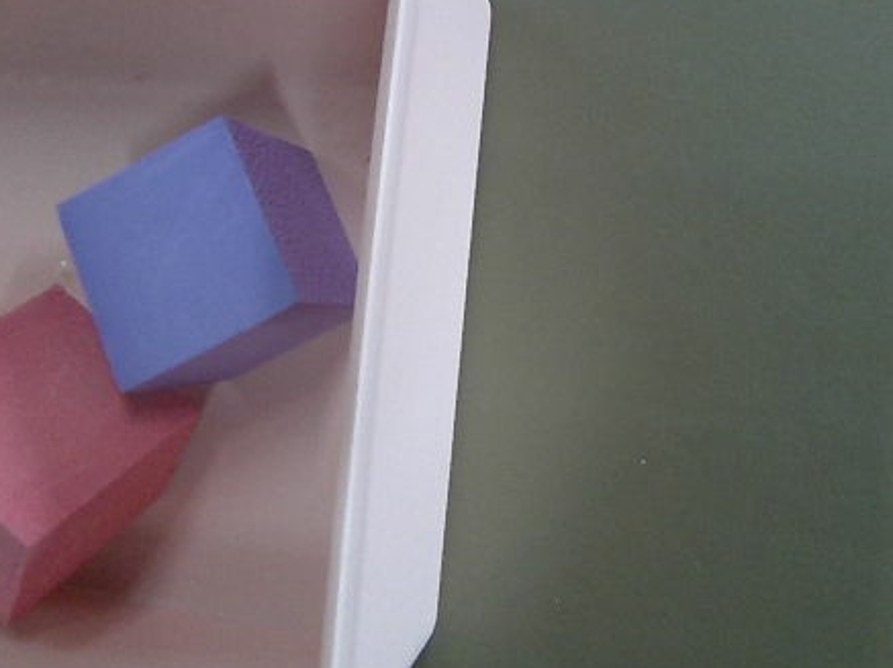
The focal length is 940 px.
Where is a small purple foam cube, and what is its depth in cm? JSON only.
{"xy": [211, 246], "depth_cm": 27.4}
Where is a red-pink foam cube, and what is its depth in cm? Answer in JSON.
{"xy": [29, 460], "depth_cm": 26.8}
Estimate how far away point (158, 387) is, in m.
0.287
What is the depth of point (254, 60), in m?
0.347
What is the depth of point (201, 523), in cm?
33.0
